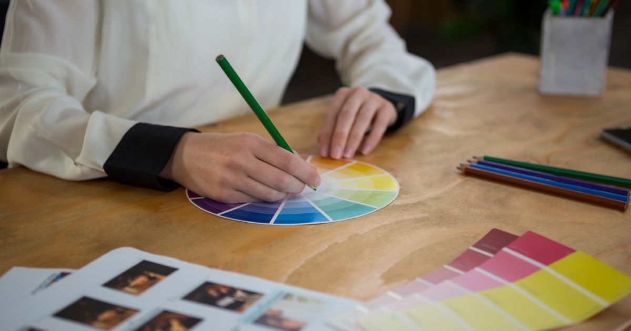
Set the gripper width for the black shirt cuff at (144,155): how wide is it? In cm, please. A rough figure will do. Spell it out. Seven centimetres
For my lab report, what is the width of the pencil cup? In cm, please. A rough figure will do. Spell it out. Nine centimetres
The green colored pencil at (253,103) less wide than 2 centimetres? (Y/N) Y
